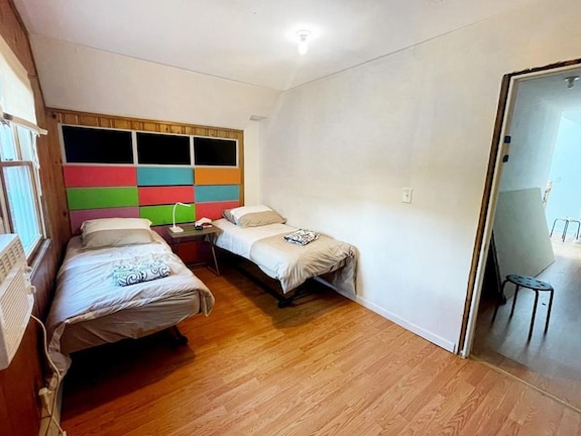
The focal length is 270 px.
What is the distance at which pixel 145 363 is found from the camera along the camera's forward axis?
195 cm

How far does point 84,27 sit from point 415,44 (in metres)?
2.52

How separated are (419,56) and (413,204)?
1194 mm

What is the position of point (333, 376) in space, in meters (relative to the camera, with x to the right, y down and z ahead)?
(0.30, 1.12, 1.94)

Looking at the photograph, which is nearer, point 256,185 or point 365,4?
point 365,4

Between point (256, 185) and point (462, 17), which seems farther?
point (256, 185)

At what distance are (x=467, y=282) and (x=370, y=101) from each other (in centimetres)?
176

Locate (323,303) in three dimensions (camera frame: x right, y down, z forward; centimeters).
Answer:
(35, 91, 293)

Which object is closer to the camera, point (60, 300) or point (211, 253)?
point (60, 300)

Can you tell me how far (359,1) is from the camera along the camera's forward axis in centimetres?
164

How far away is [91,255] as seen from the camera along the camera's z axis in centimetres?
237

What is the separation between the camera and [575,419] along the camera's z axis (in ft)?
5.46

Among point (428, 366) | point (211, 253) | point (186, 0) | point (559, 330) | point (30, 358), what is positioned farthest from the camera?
point (211, 253)

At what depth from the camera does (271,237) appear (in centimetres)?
312

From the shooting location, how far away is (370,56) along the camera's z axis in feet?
8.01

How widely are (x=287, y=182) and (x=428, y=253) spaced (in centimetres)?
200

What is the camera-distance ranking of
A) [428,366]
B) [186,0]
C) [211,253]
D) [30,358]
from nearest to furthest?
[30,358]
[186,0]
[428,366]
[211,253]

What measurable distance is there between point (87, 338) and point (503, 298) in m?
3.79

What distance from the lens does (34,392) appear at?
1259mm

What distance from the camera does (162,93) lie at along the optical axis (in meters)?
2.93

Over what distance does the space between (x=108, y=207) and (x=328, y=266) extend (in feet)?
8.72

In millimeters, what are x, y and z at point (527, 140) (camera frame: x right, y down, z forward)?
(2810, -922, 3349)

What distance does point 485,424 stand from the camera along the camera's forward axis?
1625mm
